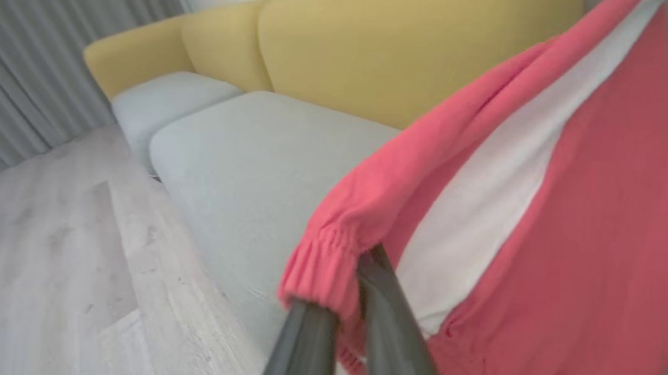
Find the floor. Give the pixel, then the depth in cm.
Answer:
(42, 261), 128.0 cm

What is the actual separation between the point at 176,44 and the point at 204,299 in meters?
1.972

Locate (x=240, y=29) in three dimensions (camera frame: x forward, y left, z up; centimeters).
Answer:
(140.7, 42.3, 71.7)

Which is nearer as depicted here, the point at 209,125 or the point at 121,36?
the point at 209,125

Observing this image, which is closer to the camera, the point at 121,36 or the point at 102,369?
the point at 102,369

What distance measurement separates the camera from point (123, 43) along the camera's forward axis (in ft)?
6.760

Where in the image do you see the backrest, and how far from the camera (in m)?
(397,44), 0.744 m

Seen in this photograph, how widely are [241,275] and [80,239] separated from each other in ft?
4.158

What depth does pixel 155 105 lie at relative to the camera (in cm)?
153.4

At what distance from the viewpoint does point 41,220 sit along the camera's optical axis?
5.201ft

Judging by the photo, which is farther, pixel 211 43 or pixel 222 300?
pixel 211 43

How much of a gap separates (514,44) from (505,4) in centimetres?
7.1

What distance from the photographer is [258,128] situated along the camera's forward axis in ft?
3.096

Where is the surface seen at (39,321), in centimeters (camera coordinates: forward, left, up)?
(99.0, 99.1, -45.2)

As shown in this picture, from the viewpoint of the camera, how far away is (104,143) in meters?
2.409

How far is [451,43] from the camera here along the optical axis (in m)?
0.628

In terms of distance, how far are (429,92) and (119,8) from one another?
10.101 feet

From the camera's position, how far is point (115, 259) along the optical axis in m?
1.175

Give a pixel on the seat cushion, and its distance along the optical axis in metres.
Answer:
[247,168], 0.751 metres

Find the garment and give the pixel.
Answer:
(570, 243)

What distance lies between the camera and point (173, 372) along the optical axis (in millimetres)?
752
